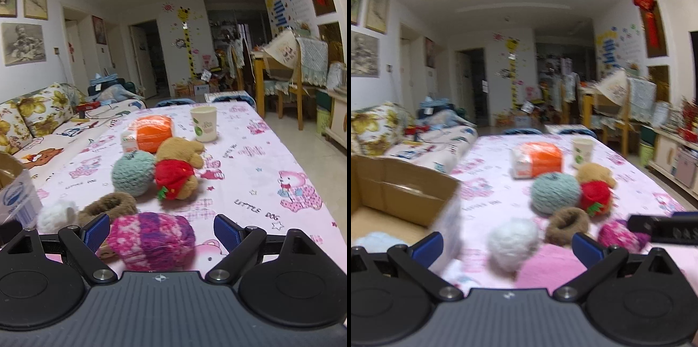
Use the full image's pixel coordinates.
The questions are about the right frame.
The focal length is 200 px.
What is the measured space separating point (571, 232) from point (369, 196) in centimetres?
32.1

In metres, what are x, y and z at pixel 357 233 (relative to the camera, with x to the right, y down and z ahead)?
(-0.253, 0.088, 0.215)

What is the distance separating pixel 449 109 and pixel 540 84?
281.9cm

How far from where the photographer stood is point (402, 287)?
0.165 feet

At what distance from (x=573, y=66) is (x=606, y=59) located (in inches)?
82.62

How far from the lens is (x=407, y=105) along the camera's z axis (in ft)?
7.809

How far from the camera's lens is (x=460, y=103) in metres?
4.101

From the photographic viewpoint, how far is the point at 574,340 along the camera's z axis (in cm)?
3.8

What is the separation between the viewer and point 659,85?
165.4cm

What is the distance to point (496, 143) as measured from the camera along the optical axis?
0.851m

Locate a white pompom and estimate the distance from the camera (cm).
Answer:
[512,247], 21.3 cm

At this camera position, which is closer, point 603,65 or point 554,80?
point 603,65

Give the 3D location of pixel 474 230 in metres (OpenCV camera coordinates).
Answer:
(-0.081, 0.091, 0.307)

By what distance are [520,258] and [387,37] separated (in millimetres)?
2400

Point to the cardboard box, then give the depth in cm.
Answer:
(376, 187), 25.2 cm

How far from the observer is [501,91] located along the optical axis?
155.27 inches

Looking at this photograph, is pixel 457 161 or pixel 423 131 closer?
pixel 457 161

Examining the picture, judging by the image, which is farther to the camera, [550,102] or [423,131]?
[550,102]

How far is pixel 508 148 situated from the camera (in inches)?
29.78
